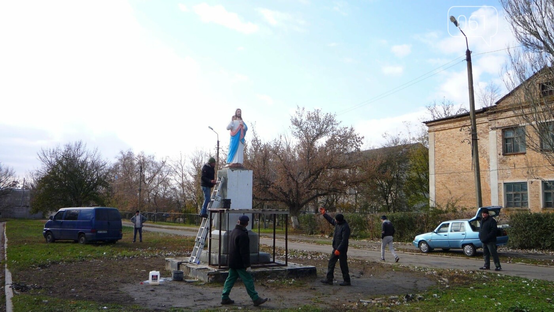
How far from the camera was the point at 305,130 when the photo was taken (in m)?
40.1

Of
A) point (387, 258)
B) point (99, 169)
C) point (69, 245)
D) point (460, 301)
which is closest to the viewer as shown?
point (460, 301)

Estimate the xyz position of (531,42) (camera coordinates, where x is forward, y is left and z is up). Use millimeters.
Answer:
(18859, -11608, 5158)

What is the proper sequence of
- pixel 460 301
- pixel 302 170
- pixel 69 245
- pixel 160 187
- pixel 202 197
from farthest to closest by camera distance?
pixel 160 187 > pixel 202 197 > pixel 302 170 > pixel 69 245 > pixel 460 301

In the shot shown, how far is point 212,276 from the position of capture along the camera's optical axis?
10023mm

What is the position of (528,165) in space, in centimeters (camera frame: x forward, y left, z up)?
(2656, -1620, -60)

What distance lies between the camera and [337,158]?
117ft

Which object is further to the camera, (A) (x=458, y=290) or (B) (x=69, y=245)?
(B) (x=69, y=245)

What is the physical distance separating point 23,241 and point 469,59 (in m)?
24.9

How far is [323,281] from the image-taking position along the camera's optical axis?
33.6 ft

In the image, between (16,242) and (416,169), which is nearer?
(16,242)

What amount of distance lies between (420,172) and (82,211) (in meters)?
34.5

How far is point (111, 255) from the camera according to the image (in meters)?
16.1

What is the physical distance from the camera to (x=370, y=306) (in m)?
7.71

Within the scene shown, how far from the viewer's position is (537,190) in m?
27.5

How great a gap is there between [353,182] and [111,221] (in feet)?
68.5

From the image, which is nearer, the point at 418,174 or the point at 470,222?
the point at 470,222

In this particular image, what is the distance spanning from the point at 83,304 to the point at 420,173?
41795mm

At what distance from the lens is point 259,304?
7609 mm

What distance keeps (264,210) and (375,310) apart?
4242 mm

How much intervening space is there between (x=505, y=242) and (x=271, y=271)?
11.9 m

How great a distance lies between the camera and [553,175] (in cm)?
2689

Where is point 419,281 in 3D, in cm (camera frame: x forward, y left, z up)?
(1082, -373, -329)
